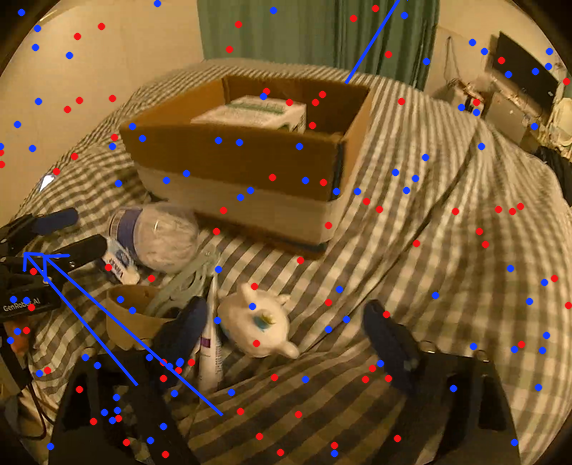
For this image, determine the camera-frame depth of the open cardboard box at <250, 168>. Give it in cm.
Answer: 13.2 cm
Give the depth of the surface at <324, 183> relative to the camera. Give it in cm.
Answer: 12.1 cm
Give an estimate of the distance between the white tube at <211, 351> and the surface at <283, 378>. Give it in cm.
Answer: 5.6 cm
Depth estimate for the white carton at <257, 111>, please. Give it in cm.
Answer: 16.6 cm
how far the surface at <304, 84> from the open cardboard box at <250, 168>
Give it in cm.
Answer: 18.7 cm
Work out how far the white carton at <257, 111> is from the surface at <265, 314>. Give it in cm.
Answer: 16.1 cm
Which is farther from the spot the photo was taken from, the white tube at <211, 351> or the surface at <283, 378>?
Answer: the white tube at <211, 351>
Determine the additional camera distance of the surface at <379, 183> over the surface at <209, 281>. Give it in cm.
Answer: 7.7 cm
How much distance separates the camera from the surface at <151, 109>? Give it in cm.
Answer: 18.0 cm
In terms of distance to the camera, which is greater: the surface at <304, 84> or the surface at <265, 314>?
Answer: the surface at <304, 84>
